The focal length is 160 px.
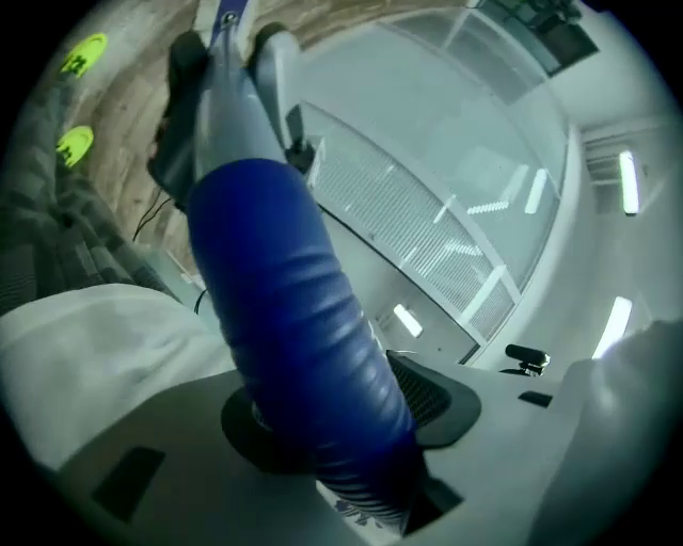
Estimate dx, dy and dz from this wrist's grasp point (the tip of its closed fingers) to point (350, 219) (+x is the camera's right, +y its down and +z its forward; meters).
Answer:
(0.011, -0.339, 0.714)

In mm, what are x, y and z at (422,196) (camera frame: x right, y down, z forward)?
(433, -441, 828)

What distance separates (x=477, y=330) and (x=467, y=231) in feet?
2.491

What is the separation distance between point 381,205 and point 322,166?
385 millimetres

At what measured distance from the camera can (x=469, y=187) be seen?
839mm

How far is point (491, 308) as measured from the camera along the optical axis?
99.2 centimetres

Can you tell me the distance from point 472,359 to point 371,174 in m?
1.589

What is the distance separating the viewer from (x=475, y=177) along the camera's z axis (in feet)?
2.732

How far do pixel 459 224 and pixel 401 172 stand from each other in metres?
0.481

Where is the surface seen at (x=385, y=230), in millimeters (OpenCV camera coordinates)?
(212, -231, 848)

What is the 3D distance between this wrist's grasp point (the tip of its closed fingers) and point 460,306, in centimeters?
116.0

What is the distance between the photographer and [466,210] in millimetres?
858

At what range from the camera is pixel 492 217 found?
881 millimetres

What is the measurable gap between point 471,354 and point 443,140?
1.640 m

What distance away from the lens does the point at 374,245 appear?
2.809 feet

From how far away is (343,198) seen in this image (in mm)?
807

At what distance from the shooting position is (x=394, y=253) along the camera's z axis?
0.871m

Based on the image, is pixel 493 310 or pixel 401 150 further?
pixel 493 310

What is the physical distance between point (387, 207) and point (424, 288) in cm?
52.0

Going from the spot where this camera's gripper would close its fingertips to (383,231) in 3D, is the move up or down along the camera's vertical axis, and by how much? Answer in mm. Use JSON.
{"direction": "up", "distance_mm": 278}

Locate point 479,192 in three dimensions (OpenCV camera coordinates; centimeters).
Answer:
(91.0, -55.5, 84.9)

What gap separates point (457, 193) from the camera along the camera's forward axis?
839 millimetres
